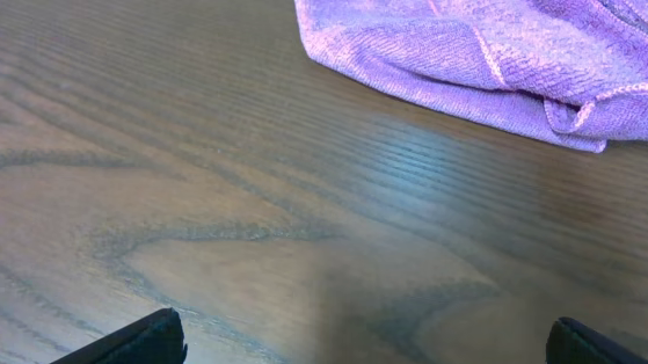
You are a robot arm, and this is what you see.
Work out how far left or right the purple cloth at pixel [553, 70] is from the claw. (in inches) Reply in plain English.
3.8 inches right, more or less.

I need the approach-axis distance from the fingertips to the purple cloth. (in inches) Reply in plain English.
Roughly 5.1 inches ahead of the tips.

In the wrist camera, up or down from the end effector centerline, how far is the purple cloth, in inches? Reply in plain English.
You need 2.2 inches up.

